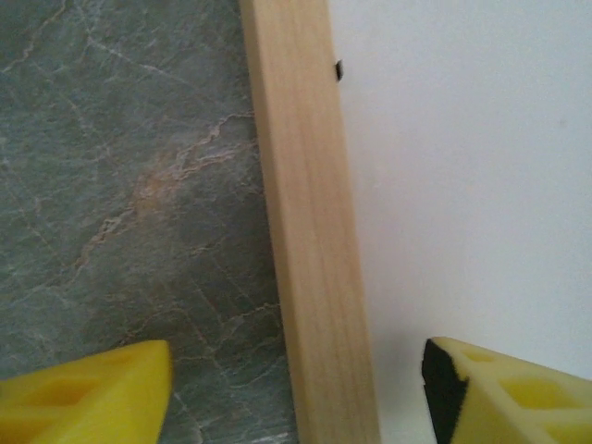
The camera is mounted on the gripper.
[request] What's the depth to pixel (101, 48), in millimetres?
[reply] 101 millimetres.
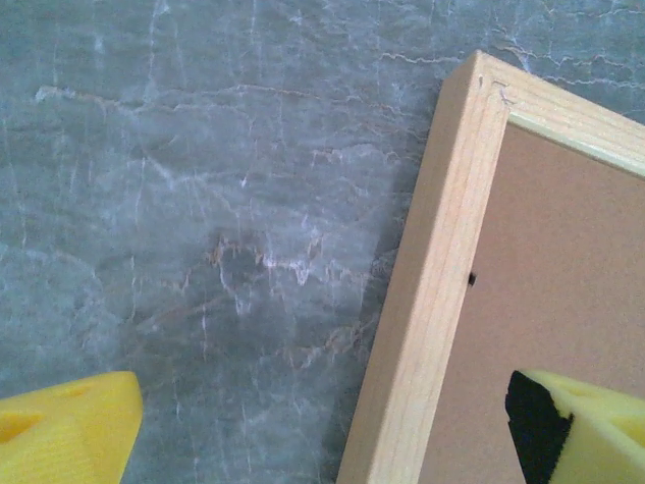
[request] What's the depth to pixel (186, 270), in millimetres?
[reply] 143 millimetres.
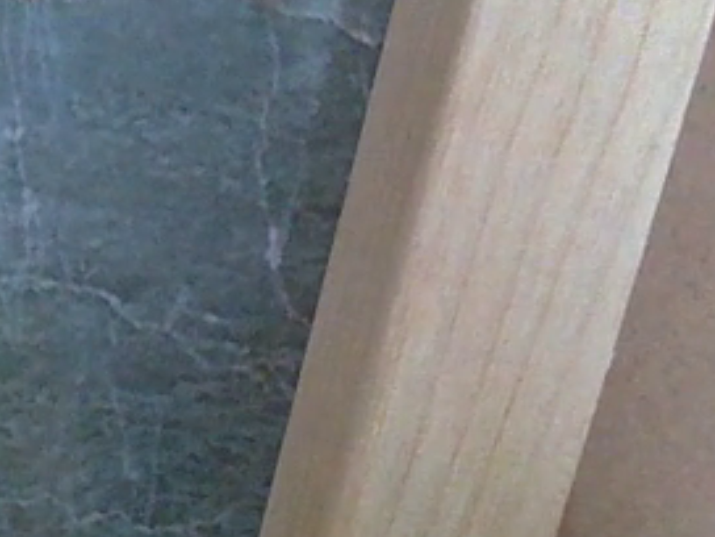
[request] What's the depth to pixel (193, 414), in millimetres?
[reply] 101 millimetres.
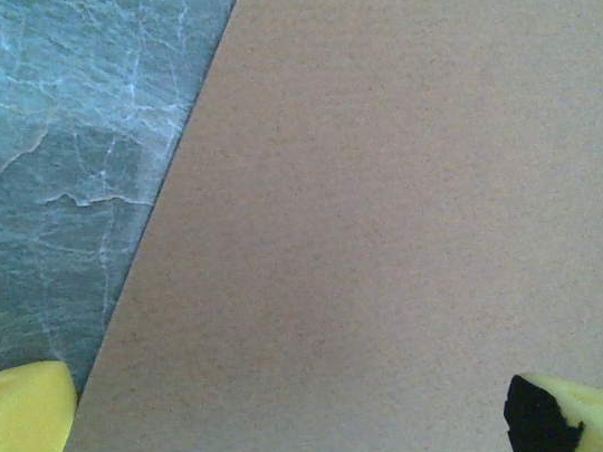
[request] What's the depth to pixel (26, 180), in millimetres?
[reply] 85 millimetres.
